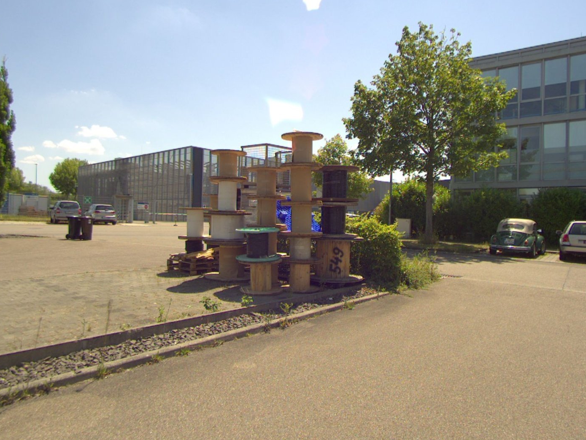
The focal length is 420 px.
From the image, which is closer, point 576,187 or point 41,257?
point 41,257

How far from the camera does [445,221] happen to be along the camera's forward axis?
78.4 ft

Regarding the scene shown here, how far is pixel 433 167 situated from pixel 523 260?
263 inches

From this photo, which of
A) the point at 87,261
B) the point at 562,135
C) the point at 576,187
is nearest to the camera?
the point at 87,261

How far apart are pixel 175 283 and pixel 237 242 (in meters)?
1.43

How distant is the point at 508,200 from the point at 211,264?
60.1 ft

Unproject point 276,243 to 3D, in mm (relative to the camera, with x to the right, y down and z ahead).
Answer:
(-369, 494, 9225)

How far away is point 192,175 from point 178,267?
43417mm

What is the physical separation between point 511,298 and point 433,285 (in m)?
1.62

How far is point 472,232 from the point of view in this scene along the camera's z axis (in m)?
23.6

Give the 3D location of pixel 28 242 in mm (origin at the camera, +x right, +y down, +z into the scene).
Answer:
(-9060, 747, 13818)

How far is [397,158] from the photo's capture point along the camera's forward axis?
2083 centimetres

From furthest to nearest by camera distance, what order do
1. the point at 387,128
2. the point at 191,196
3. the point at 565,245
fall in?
1. the point at 191,196
2. the point at 387,128
3. the point at 565,245

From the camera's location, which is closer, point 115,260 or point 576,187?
point 115,260

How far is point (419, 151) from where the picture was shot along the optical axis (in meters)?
21.7

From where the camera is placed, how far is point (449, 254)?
15520 millimetres

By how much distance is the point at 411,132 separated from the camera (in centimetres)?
1930

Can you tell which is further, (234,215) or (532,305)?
(234,215)

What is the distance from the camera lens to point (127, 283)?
7582 mm

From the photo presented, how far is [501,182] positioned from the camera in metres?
25.8

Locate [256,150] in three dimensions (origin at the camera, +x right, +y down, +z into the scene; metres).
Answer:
(-0.82, -1.47, 9.14)

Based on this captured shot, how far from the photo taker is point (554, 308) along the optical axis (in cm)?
718

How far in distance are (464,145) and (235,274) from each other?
14.1 metres
